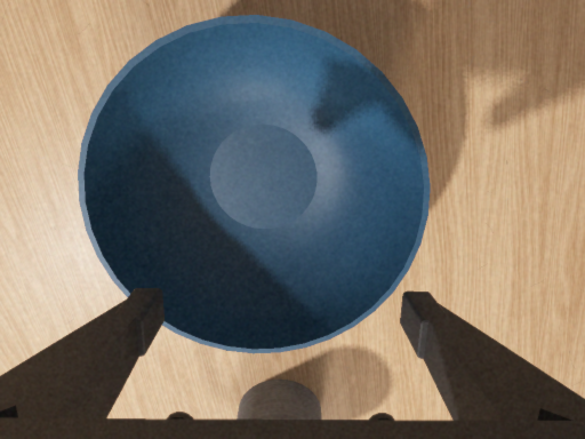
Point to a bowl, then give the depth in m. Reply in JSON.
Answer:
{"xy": [255, 183], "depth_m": 0.252}

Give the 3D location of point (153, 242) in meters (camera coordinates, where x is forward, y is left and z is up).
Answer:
(0.235, 0.083, -0.014)

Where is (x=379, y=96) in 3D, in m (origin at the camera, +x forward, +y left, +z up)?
(0.190, -0.042, 0.059)

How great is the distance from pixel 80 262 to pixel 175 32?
18.3 centimetres

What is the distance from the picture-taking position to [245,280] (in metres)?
0.256

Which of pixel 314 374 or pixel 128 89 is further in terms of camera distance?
pixel 314 374

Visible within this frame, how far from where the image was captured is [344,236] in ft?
0.816

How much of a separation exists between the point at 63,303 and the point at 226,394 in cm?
14.1

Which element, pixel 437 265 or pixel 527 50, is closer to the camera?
pixel 527 50

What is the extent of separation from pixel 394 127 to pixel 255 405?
22.0 centimetres

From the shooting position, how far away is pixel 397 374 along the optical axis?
12.11 inches

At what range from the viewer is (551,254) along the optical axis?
10.74 inches

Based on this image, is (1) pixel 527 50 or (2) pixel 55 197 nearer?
(1) pixel 527 50

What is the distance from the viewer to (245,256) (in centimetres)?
26.2

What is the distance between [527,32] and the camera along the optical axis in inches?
8.90

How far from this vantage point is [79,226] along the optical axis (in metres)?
0.267

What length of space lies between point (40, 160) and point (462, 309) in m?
0.304

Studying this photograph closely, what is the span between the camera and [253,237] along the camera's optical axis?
0.263m
